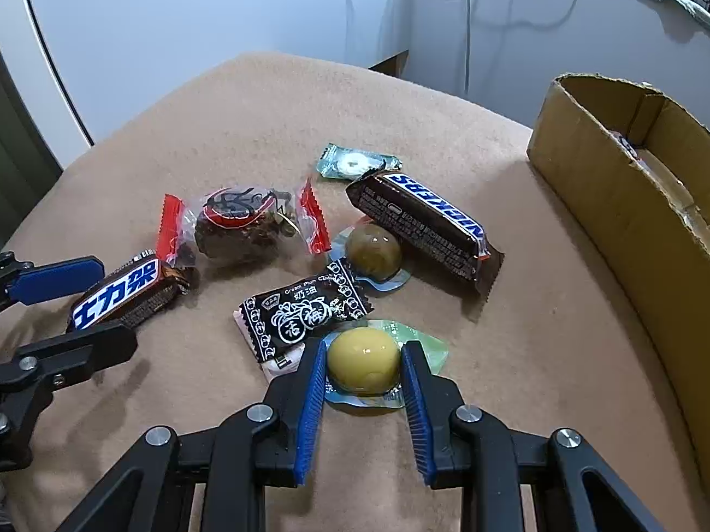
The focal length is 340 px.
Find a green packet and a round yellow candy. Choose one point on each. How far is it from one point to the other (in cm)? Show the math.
Green packet: pixel (434, 347), depth ≈ 13.0 cm
Round yellow candy: pixel (361, 357), depth ≈ 11.3 cm
Gap across the image ≈ 2.9 cm
Depth gap = 13.0 - 11.3 = 1.7 cm
Straight-line distance = √(gap across the image² + depth gap²) = √(2.9² + 1.7²) = 3.4 cm
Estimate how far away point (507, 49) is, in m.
0.490
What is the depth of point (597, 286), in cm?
14.4
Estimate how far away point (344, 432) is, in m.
0.114
